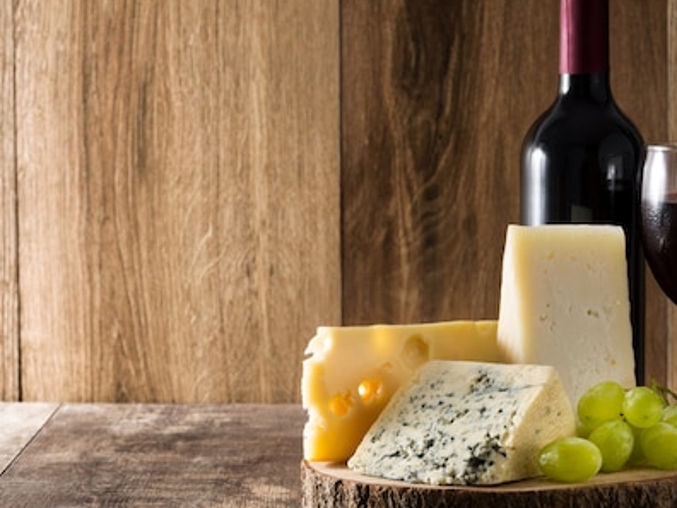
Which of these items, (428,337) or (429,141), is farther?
(429,141)

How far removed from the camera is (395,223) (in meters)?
1.56

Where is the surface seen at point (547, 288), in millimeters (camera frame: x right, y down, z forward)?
(155, 25, 1114)

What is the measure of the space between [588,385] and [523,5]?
1.80ft

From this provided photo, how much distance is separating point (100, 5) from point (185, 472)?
553 millimetres

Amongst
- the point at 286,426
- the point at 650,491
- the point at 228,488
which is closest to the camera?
the point at 650,491

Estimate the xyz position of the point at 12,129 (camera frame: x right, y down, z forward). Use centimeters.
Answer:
(-34, -13, 158)

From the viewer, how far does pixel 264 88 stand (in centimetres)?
156

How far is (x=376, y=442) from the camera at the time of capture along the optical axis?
103 centimetres

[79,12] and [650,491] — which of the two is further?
[79,12]

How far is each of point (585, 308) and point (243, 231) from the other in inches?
21.3

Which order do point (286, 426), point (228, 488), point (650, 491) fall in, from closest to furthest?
point (650, 491) < point (228, 488) < point (286, 426)

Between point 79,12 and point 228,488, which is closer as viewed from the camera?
point 228,488

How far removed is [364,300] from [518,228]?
0.46 meters

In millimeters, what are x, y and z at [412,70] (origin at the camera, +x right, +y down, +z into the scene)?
(76, -188, 1542)

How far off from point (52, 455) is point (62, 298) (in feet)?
0.99

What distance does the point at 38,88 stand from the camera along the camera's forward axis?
61.7 inches

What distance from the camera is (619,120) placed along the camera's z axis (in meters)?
1.27

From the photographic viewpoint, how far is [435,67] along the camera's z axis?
5.06ft

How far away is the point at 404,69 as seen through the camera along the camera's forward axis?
5.06 feet

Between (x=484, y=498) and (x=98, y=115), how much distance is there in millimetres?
762

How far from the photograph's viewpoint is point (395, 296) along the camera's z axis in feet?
5.13

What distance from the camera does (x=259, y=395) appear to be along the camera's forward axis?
62.7 inches
